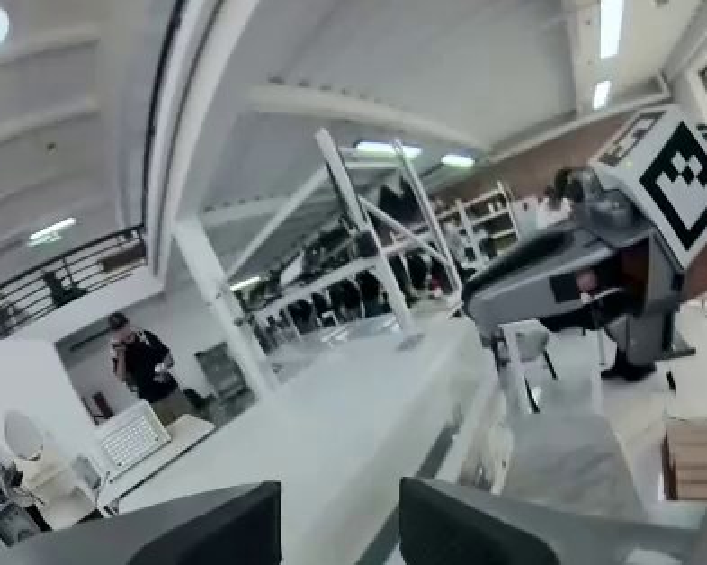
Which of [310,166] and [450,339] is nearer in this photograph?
[450,339]

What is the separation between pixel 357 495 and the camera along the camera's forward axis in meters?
0.134

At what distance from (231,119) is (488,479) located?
2.076 metres

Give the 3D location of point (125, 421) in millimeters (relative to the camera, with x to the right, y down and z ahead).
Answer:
(-1176, 650, 1006)

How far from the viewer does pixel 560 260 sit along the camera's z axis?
154 mm

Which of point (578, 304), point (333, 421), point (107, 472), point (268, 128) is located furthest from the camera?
point (268, 128)

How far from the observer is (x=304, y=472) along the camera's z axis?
159mm

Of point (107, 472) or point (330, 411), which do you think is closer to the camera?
point (330, 411)

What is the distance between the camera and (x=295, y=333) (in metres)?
2.849

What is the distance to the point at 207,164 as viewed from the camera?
74.58 inches

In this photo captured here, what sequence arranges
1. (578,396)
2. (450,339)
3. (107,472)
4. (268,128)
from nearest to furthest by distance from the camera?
(450,339), (107,472), (578,396), (268,128)

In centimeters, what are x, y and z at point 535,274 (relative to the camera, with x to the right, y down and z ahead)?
(11.5, -0.9, 16.0)

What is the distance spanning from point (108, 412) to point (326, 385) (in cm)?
492.4

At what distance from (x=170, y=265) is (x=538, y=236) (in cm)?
411.4

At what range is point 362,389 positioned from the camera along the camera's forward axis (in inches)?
10.43

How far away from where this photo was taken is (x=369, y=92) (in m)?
2.359

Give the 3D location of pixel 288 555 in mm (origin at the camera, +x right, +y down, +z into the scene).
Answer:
(-33, 136, 92)

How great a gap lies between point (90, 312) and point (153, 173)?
112.53 inches

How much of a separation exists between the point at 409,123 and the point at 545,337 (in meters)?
2.524

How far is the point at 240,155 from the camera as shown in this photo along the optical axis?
2411 millimetres

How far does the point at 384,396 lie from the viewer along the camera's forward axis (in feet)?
0.746

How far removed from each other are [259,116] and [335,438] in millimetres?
2461

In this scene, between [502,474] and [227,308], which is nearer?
[502,474]
